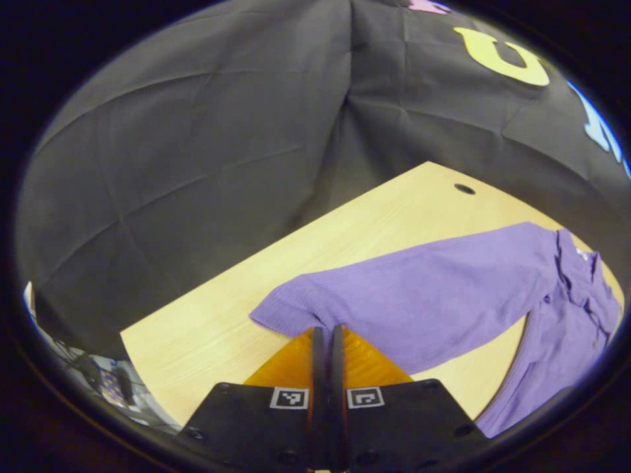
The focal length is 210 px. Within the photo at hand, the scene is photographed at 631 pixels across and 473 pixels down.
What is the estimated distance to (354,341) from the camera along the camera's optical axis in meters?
0.115

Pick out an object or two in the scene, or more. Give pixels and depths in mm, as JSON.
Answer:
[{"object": "table", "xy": [222, 328], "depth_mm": 141}]

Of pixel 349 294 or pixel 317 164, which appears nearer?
pixel 349 294

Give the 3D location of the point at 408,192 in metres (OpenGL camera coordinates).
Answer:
(0.164, 0.091, -0.341)

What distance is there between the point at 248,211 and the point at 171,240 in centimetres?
30.5

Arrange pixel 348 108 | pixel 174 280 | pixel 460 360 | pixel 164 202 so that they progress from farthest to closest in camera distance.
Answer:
pixel 348 108 → pixel 174 280 → pixel 164 202 → pixel 460 360

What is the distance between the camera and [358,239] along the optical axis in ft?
0.781

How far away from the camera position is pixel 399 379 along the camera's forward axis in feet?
0.228

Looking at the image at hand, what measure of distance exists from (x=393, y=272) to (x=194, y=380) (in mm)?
206

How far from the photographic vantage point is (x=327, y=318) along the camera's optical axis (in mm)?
147

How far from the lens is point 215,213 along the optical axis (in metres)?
0.650

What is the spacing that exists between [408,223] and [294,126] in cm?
64.8

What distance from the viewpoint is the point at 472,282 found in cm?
17.1

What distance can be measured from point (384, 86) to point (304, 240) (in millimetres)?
824

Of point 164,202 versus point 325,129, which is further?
point 325,129

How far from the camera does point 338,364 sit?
88 mm

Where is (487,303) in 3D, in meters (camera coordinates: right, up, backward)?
(0.170, -0.076, -0.147)

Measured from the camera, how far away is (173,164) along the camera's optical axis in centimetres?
47.2
